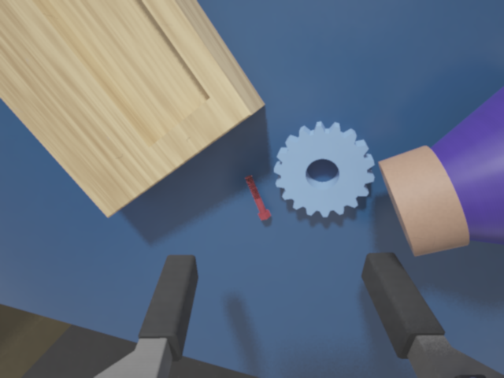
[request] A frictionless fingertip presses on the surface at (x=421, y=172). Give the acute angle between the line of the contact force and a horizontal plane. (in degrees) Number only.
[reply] 33
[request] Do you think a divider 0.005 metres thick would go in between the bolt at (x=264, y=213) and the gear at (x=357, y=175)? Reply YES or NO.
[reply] YES.
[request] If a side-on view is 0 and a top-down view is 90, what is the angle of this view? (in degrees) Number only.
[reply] 62
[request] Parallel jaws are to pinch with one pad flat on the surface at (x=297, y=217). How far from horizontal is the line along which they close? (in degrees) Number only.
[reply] 90
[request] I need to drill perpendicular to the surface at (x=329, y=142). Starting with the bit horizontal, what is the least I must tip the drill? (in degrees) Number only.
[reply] 90
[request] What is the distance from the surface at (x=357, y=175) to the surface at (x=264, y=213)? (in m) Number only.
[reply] 0.041
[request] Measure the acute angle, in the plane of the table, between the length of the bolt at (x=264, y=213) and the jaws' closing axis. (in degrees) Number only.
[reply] 68
